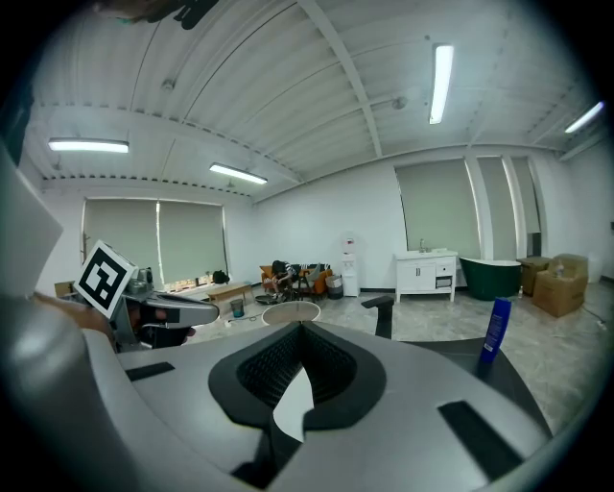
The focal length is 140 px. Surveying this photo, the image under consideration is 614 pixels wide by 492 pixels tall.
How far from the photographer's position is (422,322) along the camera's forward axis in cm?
143.3

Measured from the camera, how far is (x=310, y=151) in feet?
7.784

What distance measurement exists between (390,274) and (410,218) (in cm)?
115.4

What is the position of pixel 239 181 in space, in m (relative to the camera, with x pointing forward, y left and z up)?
(3.129, 1.524, 1.683)

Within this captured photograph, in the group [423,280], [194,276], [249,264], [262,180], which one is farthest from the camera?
[249,264]

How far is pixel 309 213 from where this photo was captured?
3441 millimetres

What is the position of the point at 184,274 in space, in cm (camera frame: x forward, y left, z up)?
(284.3, 278.1, -54.8)

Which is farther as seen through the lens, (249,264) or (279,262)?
(249,264)

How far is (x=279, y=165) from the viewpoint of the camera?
8.791 feet

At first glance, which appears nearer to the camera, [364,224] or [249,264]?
[364,224]

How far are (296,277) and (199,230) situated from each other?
2.685 m

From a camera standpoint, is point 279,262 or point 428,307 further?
point 279,262

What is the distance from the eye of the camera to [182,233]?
2813mm

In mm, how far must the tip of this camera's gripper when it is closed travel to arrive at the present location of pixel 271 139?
2616

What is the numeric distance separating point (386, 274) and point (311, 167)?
2.771 m

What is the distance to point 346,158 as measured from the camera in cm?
263.0

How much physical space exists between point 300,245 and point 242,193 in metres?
2.318

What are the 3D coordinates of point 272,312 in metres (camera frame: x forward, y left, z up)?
(1.553, 0.337, -0.700)

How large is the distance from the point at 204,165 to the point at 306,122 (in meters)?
2.004

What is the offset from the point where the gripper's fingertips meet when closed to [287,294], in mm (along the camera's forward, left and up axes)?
(2644, 293, -796)

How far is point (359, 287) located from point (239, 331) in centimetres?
242.5

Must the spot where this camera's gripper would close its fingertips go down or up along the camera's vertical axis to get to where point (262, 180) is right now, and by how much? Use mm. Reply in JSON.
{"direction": "up", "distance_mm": 1429}

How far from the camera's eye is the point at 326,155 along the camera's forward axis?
2515 mm

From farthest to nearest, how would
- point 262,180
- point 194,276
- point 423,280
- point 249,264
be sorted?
point 249,264, point 194,276, point 262,180, point 423,280

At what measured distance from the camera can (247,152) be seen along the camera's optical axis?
2.047m

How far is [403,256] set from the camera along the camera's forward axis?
2.157 m

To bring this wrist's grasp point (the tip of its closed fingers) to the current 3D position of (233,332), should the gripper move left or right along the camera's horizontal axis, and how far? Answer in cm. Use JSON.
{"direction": "left", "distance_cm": 97.9}
